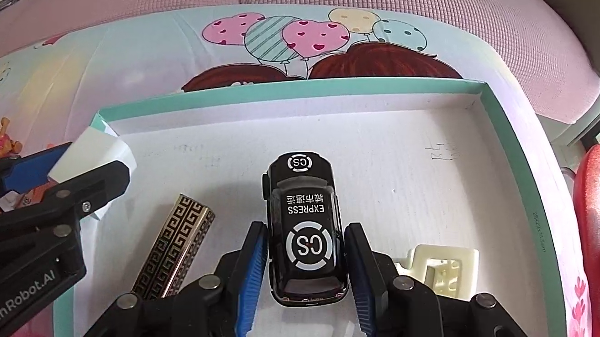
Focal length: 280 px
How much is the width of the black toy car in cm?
2.8 cm
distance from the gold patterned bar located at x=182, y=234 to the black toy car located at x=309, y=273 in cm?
7.5 cm
